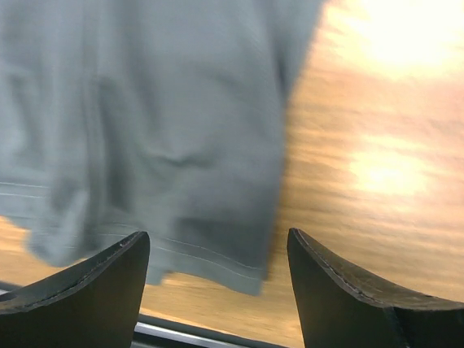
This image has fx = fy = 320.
The grey t-shirt at (x=123, y=117) — left of the gripper or not?
a) Yes
b) No
Answer: a) Yes
Robot, how far forward along the tool axis is the grey t-shirt at (x=123, y=117) from your fingertips?
a) 10.1 inches
b) 4.7 inches
c) 1.0 inches
d) 2.2 inches
Answer: d) 2.2 inches
